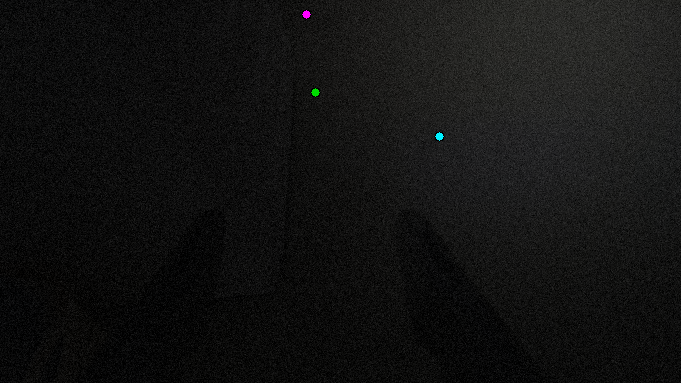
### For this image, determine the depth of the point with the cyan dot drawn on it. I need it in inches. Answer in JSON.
{"result_in": 21.5}

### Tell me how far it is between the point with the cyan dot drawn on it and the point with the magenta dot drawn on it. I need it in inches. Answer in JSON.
{"result_in": 16.3}

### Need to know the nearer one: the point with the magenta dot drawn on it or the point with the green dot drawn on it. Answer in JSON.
{"result": "point with the green dot drawn on it"}

